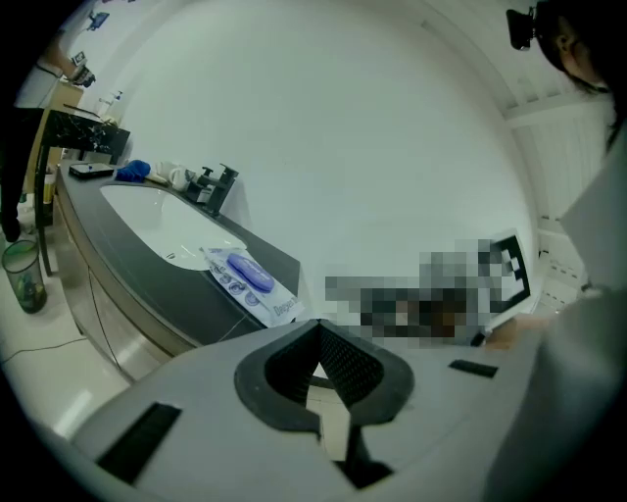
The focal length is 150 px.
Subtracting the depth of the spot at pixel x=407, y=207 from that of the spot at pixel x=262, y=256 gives -9 cm.
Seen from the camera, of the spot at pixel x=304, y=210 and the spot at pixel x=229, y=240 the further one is the spot at pixel x=304, y=210.
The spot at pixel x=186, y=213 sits 43 cm from the camera.
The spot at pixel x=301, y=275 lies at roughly 62 cm from the camera.
